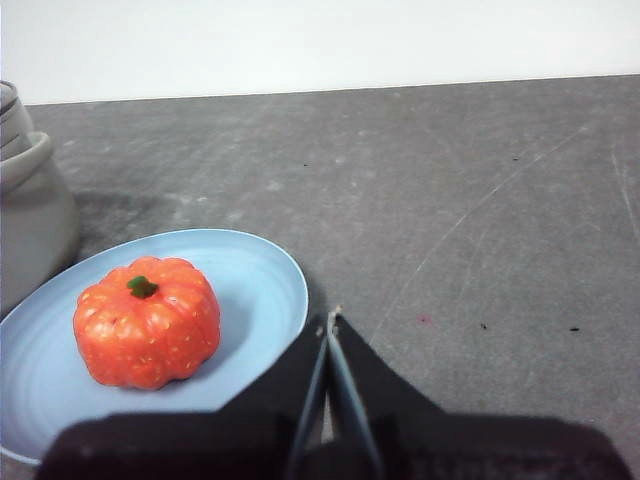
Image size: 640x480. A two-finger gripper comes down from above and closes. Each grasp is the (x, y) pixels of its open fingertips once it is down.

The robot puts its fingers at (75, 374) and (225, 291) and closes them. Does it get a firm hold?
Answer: Yes

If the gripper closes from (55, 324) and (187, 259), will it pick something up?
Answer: No

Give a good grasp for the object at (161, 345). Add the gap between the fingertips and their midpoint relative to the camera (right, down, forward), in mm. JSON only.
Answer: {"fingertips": [[67, 356], [221, 287]], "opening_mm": 90, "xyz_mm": [-105, 48, 266]}

